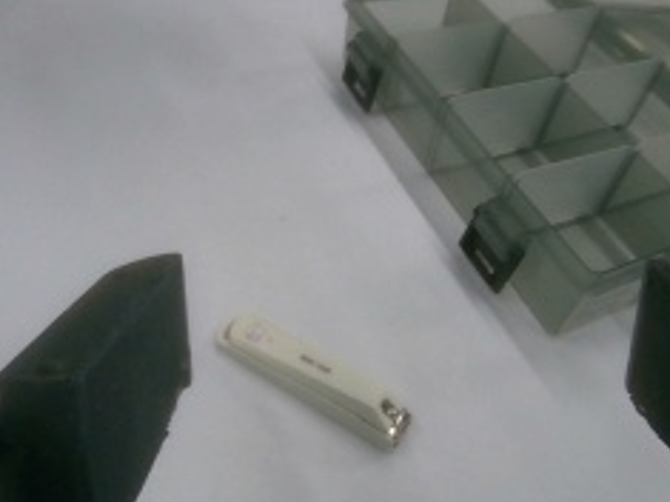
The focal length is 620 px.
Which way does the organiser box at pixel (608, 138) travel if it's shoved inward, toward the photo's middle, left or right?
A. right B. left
B. left
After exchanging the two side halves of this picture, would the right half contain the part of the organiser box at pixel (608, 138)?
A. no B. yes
A. no
